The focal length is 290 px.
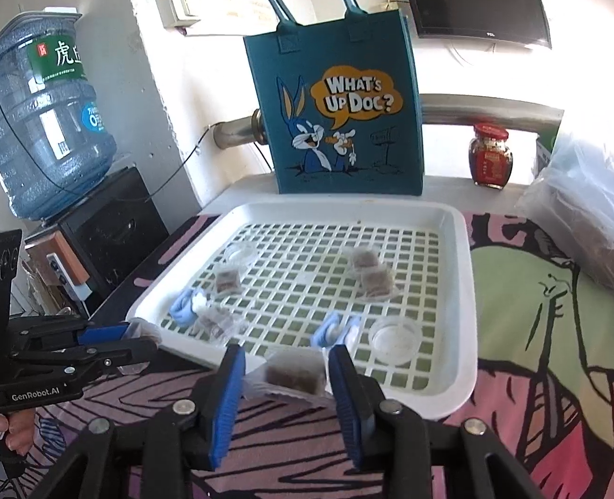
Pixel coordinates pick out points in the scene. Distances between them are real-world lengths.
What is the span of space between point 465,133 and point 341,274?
4.632 ft

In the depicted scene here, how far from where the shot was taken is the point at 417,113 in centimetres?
36.5

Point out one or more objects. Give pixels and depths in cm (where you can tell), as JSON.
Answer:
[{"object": "red jar", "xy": [489, 156], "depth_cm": 39.0}, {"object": "water bottle", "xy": [37, 122]}, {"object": "white grid tray", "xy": [461, 260], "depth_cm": 23.4}]

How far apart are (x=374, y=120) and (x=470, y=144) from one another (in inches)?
7.05

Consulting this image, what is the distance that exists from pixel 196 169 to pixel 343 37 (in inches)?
15.02

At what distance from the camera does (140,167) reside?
1.829ft

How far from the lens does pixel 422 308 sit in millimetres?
231

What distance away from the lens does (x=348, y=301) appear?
25.5cm

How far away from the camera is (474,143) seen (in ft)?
1.339

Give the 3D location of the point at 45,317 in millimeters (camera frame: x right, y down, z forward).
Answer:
(-227, 53, 170)

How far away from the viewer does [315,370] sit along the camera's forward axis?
0.113 m

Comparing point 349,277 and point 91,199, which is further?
point 91,199

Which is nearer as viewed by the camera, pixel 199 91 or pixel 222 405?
pixel 222 405

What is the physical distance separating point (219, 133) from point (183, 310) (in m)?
0.469

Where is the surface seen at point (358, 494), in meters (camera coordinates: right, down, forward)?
(0.035, 0.147, 0.128)

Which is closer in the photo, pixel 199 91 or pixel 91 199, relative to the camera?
pixel 91 199

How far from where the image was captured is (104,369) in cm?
14.4

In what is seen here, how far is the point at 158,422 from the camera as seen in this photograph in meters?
0.061
